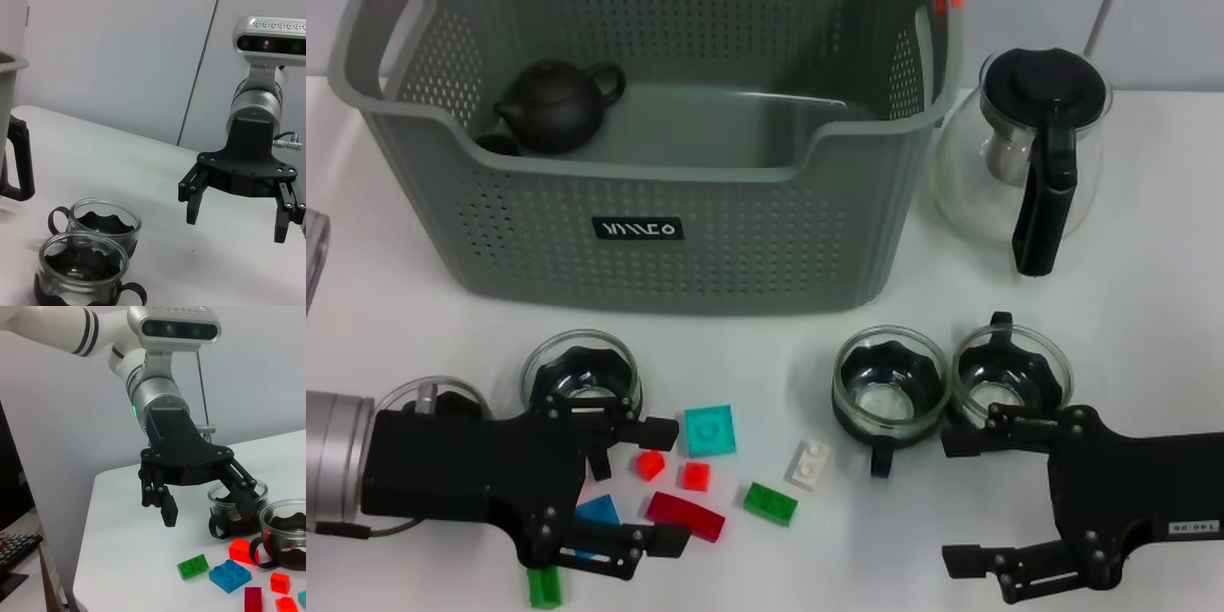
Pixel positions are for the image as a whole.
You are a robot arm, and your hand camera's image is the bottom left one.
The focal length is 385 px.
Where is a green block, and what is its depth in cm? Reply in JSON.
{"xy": [192, 566], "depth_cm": 42.5}
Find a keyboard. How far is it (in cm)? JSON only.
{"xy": [4, 551], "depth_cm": 95.0}
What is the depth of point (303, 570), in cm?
40.1
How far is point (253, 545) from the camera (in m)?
0.42
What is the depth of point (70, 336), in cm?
48.6
